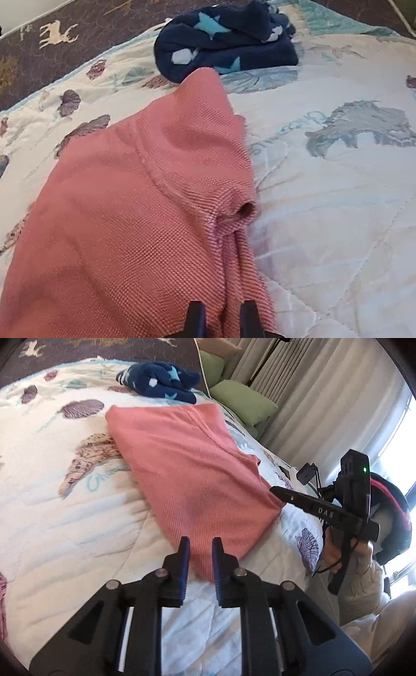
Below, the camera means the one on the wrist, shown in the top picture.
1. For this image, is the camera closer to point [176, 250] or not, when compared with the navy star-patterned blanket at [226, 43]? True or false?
True.
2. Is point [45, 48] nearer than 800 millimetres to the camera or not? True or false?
False.
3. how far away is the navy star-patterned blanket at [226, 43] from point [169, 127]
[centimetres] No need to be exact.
Just about 24 centimetres.
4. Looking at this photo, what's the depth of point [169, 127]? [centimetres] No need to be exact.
Roughly 23 centimetres from the viewpoint.
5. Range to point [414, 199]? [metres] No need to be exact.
That's 0.16 metres.
